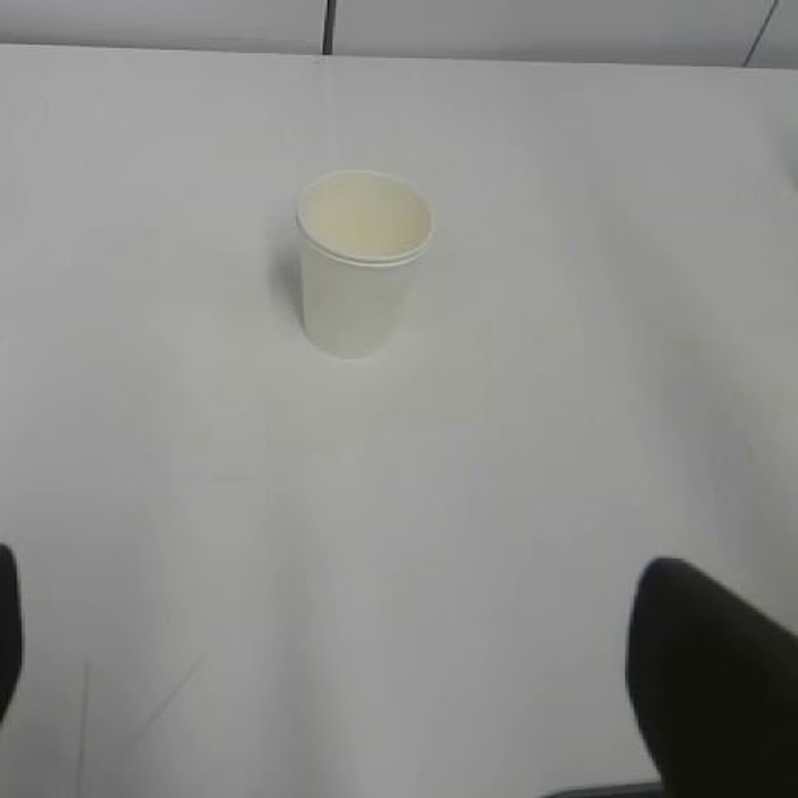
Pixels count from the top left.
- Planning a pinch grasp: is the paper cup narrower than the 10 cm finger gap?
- Yes
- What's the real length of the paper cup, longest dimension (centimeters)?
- Approx. 9.6 cm
